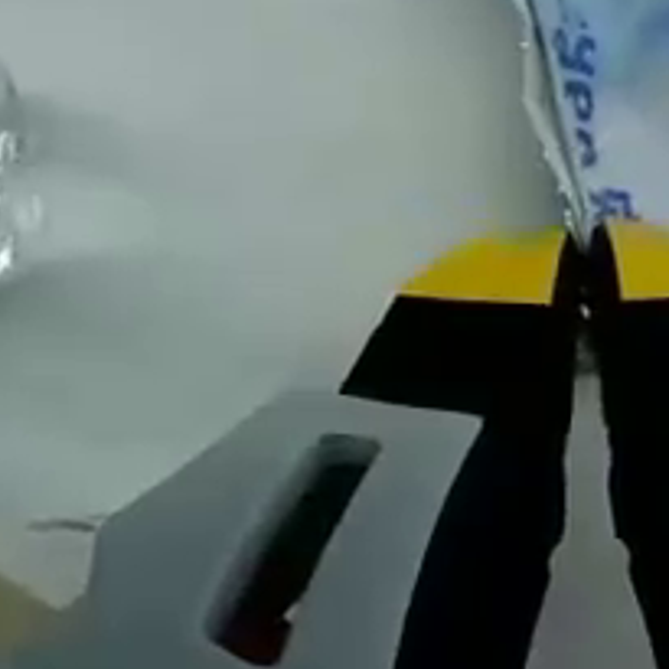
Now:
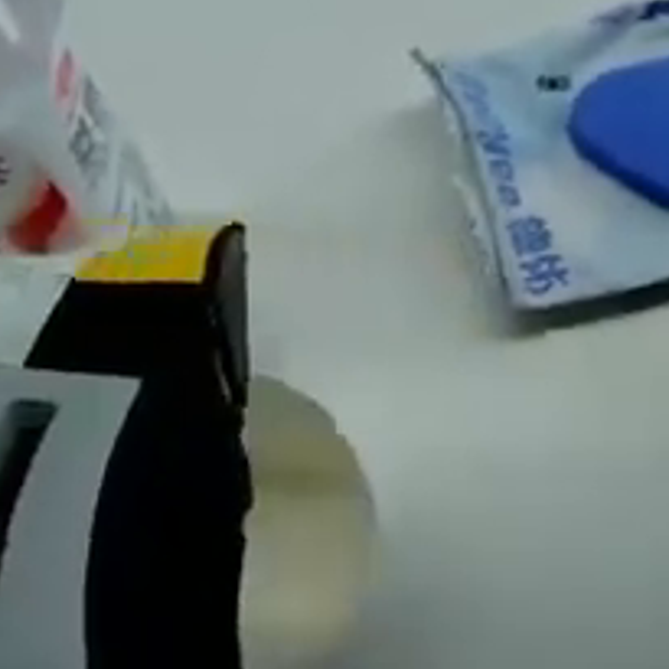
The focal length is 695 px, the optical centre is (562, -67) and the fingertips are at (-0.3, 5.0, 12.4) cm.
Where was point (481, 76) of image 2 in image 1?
out of view
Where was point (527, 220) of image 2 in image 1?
[606, 192]
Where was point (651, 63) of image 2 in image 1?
out of view
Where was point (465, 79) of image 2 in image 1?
out of view
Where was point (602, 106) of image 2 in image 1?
out of view
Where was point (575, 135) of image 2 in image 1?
out of view
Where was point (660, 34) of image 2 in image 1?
out of view
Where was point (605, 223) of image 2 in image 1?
out of view
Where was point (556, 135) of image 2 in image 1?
[658, 41]
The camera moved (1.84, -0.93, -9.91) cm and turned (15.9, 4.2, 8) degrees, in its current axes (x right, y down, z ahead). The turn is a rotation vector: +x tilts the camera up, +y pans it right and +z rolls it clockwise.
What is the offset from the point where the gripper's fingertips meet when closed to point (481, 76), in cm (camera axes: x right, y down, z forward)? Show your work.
Same point in image 1: out of view, so can't triangulate
Depth ≈ 25.8 cm
Right of the camera = (x − centre x) × depth / focal length = (481 − 562) × 25.8 / 695 = -3.0 cm
Down from the camera = (y − centre y) × depth / focal length = (76 − (-67)) × 25.8 / 695 = 5.3 cm
From the fingertips = (right, down, depth) − fingertips = (-3.0, 5.3, 25.8) − (-0.3, 5.0, 12.4) = (-2.7, 0.3, 13.4) cm
Would the fingertips close on that exact spot? no
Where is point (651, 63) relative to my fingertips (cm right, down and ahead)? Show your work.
Same point in image 1: out of view, so can't triangulate
Depth ≈ 28.1 cm
Right of the camera = (x − centre x) × depth / focal length = (651 − 562) × 28.1 / 695 = 3.6 cm
Down from the camera = (y − centre y) × depth / focal length = (63 − (-67)) × 28.1 / 695 = 5.3 cm
From the fingertips = (right, down, depth) − fingertips = (3.6, 5.3, 28.1) − (-0.3, 5.0, 12.4) = (3.9, 0.3, 15.7) cm
Would the fingertips close on that exact spot? no
